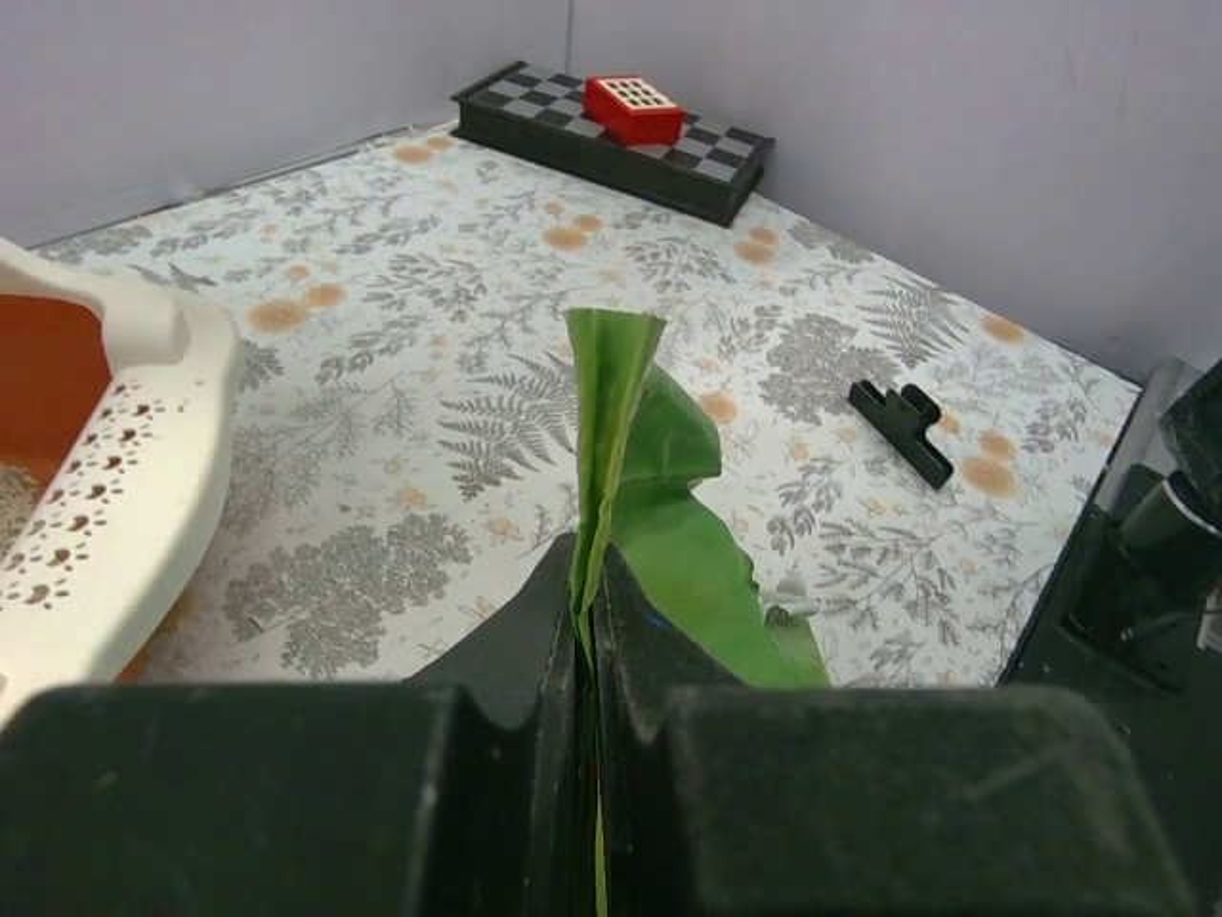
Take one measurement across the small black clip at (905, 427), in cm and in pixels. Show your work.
True size ≈ 4.0 cm
Edge pixels: (890, 442), (931, 402)
Size in the image = √((931 − 890)² + (442 − 402)²) = 57 px
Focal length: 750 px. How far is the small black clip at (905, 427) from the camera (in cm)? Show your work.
Distance = focal length × true size / size in the image = 750 × 4.0 / 57 = 52.6 cm
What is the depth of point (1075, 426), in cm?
60.0
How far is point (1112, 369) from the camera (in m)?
0.719
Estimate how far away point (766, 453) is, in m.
0.523
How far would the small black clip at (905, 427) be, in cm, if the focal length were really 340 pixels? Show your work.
Distance = focal length × true size / size in the image = 340 × 4.0 / 57 = 23.9 cm
